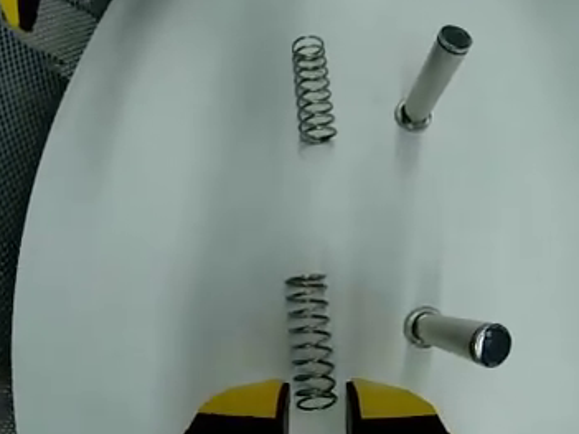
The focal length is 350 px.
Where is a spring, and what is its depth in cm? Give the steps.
Position in the image: (309, 327)
Opposite edges: (290, 344), (332, 341)
Apparent size = √((332 − 290)² + (344 − 341)²) = 42 px
Actual size ≈ 1.6 cm
Depth = focal length × actual size ÷ apparent size = 350 × 1.6 ÷ 42 = 13.3 cm
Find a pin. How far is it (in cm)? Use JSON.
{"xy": [459, 334], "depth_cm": 8.6}
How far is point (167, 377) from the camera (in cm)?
12.7
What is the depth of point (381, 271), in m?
0.135
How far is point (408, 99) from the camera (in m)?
0.137
